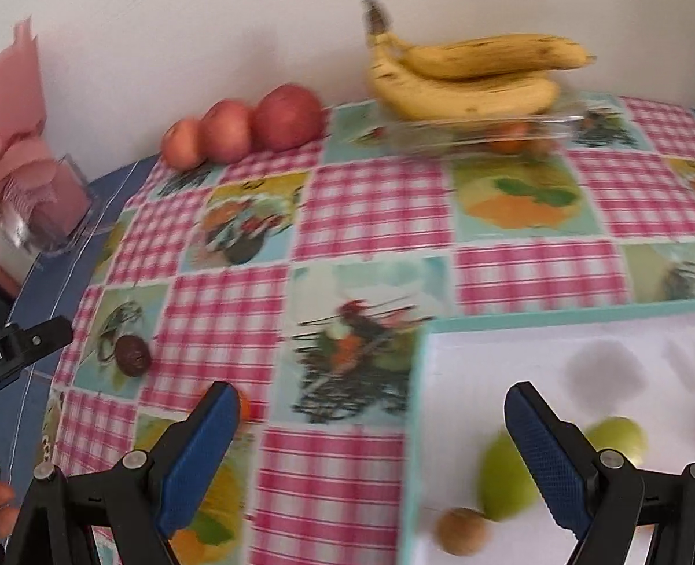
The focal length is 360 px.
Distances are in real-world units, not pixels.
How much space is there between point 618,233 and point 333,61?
358 millimetres

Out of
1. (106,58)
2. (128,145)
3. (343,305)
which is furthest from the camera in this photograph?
(128,145)

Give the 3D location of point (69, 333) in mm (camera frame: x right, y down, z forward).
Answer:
(-182, 32, 177)

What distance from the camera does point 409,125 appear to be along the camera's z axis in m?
0.257

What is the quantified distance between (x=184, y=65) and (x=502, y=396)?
519 millimetres

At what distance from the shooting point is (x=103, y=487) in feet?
0.186

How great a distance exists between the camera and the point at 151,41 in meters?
0.349

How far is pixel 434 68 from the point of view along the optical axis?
0.262 m

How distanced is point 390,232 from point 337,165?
115 mm

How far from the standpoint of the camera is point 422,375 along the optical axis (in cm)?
17.9

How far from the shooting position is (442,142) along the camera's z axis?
268mm

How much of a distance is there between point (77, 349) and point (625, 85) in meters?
0.724

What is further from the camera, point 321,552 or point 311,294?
point 311,294

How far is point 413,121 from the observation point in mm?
255

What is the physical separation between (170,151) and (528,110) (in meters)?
0.406

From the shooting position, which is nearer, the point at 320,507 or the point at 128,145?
the point at 320,507

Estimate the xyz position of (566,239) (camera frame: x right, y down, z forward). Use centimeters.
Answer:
(15.5, -3.2, 21.7)

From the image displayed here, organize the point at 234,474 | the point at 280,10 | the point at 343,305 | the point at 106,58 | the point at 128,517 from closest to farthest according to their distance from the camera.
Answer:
the point at 128,517, the point at 234,474, the point at 343,305, the point at 280,10, the point at 106,58

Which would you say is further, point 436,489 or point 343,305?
point 343,305

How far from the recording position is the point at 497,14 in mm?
284

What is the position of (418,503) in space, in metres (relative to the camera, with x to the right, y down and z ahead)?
(0.036, 0.118, 0.159)

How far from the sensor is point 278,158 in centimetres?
38.0

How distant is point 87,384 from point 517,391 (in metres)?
0.362
